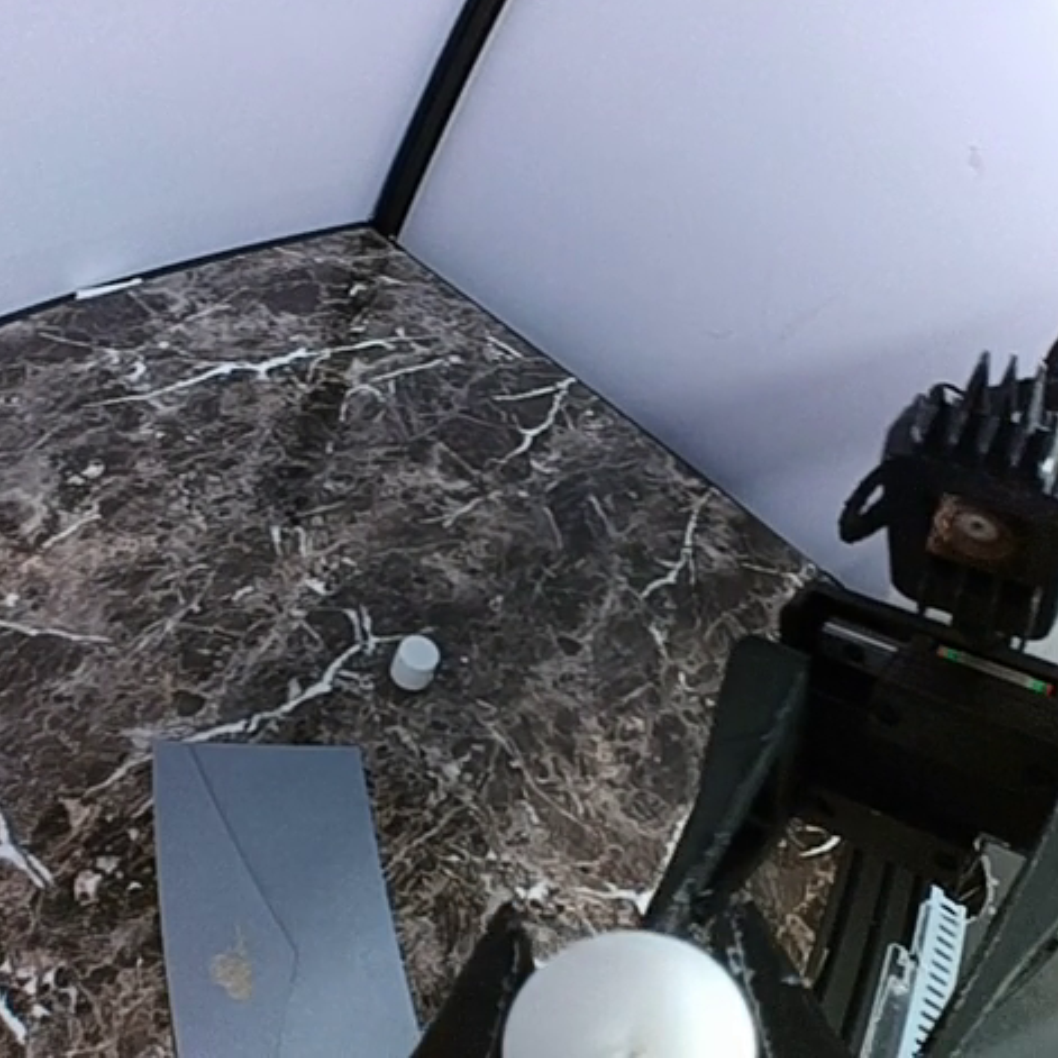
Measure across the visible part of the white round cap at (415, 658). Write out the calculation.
Physical size ≈ 3.2 cm
Edge pixels: (405, 689), (424, 636)
Size in pixels = √((424 − 405)² + (689 − 636)²) = 56 px
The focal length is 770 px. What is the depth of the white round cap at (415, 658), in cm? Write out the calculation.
Distance = focal length × physical size / size in pixels = 770 × 3.2 / 56 = 44.0 cm
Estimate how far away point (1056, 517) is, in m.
0.11
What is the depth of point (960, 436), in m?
0.11
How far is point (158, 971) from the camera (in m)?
0.25
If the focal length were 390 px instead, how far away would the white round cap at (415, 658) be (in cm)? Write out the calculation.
Distance = focal length × physical size / size in pixels = 390 × 3.2 / 56 = 22.3 cm
